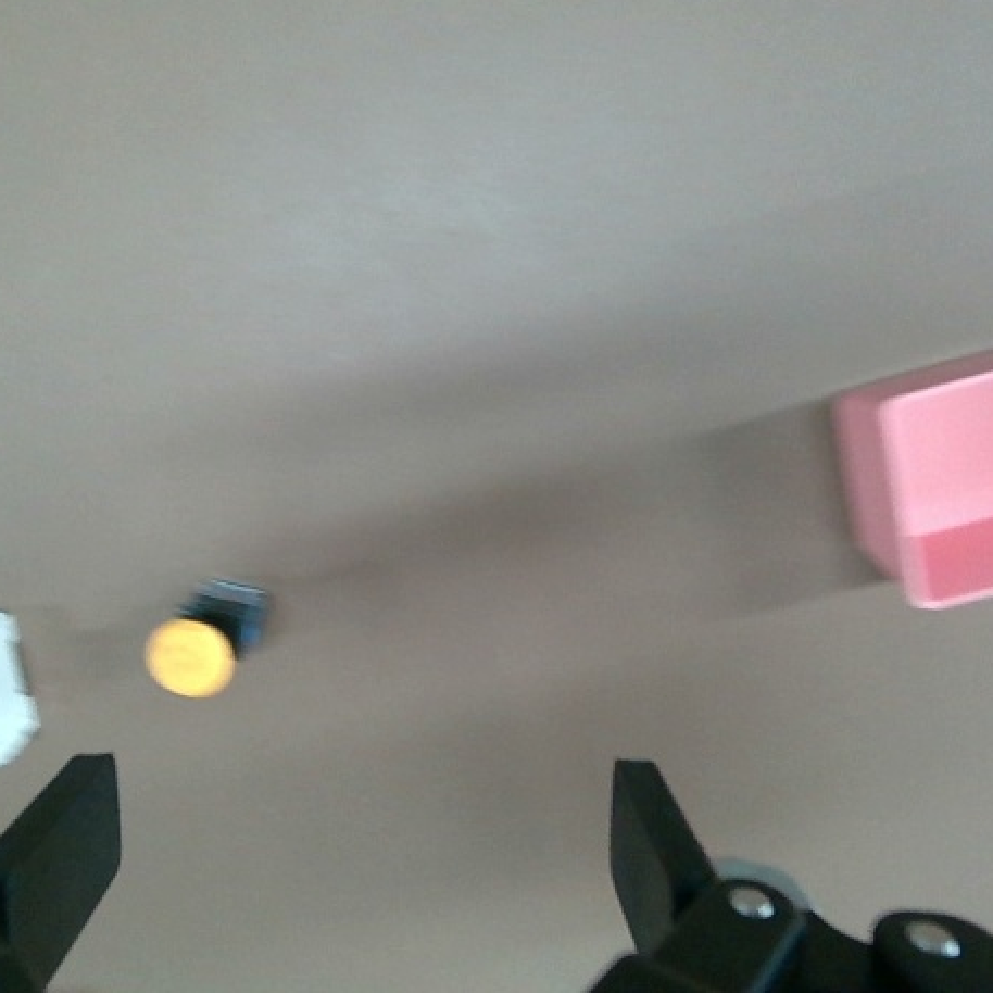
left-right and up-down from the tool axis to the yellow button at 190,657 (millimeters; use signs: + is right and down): [-103, 57]
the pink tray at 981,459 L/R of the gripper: right
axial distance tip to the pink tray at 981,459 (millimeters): 301
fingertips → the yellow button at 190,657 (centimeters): 27
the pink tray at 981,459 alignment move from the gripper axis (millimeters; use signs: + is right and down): [319, -33]
